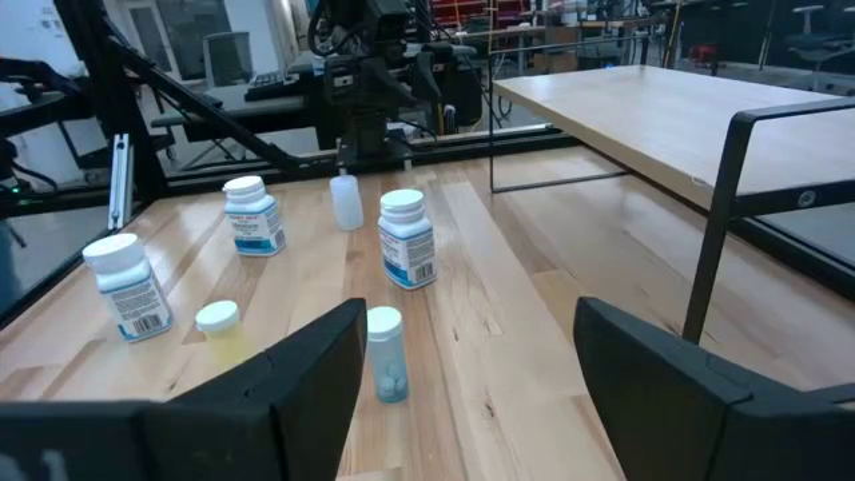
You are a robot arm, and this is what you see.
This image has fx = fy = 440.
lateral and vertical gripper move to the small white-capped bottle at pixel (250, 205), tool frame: 209 millimetres left / 70 millimetres down.
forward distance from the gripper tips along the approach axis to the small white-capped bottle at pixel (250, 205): 357 millimetres.
